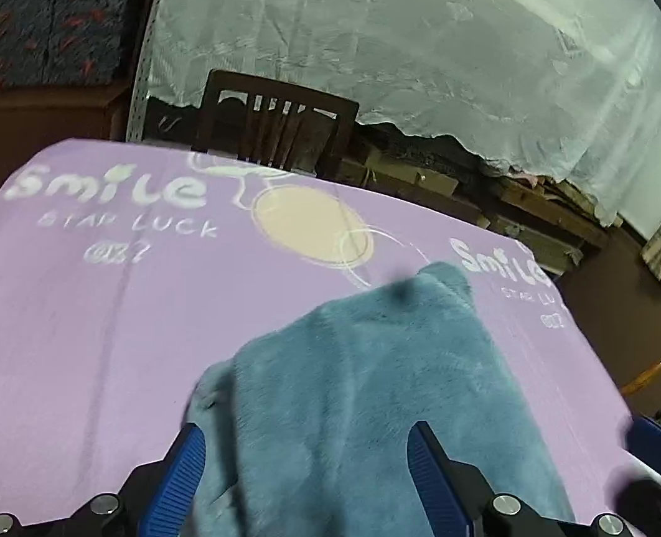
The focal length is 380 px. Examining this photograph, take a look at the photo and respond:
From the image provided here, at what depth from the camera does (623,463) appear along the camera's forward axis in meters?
0.332

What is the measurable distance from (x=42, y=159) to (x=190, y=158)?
0.665ft

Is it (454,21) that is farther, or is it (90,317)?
(454,21)

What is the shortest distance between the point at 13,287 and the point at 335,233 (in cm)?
35.2

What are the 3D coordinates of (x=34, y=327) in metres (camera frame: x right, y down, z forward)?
(-0.211, 0.033, 0.212)

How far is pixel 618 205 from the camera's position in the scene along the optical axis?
1322mm

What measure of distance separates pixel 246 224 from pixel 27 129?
916mm

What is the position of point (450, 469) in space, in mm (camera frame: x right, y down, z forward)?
(31, 48, 82)

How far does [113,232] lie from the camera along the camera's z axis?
324 mm

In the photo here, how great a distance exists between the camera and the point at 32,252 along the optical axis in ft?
0.868

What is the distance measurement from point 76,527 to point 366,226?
1.567ft

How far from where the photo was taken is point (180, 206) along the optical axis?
15.44 inches

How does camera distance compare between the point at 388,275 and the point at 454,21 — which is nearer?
the point at 388,275

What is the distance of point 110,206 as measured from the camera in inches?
13.86

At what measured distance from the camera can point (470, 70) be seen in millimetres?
997

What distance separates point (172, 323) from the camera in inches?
10.56

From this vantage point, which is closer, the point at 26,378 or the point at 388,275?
the point at 26,378
